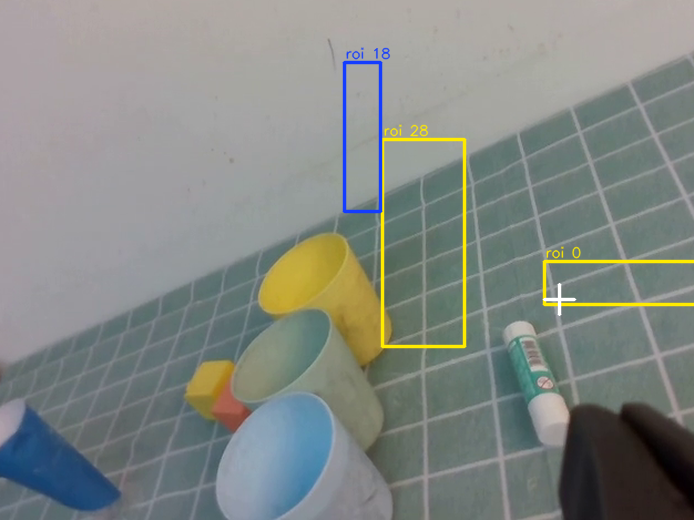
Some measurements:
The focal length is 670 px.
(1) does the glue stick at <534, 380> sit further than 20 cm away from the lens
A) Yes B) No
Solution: A)
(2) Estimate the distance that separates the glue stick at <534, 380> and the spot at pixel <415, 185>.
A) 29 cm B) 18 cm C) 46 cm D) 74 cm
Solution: A)
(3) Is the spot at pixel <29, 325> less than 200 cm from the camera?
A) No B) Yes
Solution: B)
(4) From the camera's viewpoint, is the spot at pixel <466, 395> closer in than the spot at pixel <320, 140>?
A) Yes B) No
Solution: A)
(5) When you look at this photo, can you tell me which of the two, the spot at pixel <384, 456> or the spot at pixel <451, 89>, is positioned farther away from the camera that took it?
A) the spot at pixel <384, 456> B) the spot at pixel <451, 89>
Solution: B)
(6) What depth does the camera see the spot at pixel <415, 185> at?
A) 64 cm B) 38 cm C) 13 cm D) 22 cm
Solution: A)
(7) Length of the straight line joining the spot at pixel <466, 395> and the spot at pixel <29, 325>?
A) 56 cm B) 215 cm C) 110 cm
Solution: A)
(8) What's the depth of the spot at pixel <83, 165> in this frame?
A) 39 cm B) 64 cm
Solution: B)
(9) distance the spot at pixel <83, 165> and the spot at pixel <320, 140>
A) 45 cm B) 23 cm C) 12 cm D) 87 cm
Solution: B)
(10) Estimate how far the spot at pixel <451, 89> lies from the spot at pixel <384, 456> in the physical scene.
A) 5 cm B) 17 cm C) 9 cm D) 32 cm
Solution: D)
